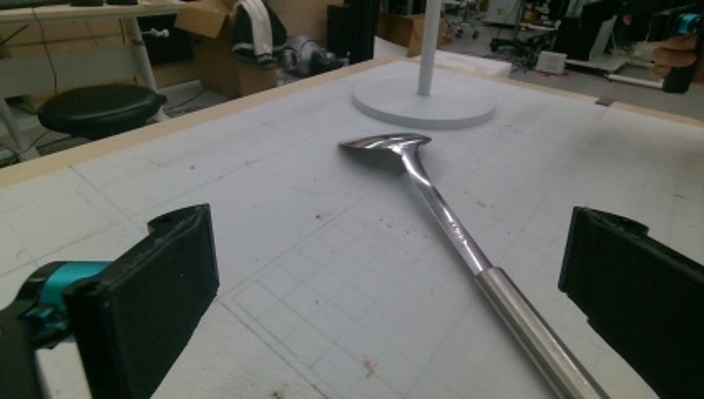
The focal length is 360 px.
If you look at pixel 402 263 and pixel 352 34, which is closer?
pixel 402 263

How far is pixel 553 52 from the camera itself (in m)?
3.136

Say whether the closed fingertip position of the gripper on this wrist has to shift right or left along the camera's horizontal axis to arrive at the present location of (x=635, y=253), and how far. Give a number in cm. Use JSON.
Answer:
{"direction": "right", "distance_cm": 4.6}

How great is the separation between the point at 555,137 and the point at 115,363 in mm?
499

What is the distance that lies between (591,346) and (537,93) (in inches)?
19.30

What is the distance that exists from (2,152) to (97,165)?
142.0 cm

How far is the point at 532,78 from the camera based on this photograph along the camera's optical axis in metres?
2.791

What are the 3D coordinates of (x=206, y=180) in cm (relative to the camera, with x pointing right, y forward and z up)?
(-14.0, 34.5, 1.8)

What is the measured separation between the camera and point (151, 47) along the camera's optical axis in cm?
234.0

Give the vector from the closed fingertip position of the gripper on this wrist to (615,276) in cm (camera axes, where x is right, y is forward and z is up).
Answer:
(4.6, -3.8, -0.9)

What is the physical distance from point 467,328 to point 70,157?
0.425 metres

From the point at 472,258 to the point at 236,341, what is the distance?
0.541 feet

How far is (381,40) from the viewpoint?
276.9cm

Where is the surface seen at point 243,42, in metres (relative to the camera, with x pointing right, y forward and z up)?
(-0.613, 2.016, 0.882)

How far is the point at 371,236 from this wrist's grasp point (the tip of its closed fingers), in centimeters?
17.0

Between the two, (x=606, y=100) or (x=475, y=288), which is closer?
(x=475, y=288)

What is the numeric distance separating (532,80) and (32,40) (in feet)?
9.944

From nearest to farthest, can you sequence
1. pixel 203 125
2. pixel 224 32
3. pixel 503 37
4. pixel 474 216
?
pixel 474 216 → pixel 203 125 → pixel 224 32 → pixel 503 37

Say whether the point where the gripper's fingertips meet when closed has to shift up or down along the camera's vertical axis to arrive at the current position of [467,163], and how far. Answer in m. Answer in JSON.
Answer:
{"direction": "up", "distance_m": 0.046}

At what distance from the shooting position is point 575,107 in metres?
0.540

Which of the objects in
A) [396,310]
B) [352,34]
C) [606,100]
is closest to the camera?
[396,310]

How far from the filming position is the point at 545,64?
294.0cm

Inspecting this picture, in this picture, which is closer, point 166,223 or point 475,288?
point 166,223

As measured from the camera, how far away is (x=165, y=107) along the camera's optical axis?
2193 millimetres

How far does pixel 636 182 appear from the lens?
36.4cm

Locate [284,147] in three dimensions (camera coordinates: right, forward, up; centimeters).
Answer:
(-7.6, 40.6, 5.9)

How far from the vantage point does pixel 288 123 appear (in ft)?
1.506
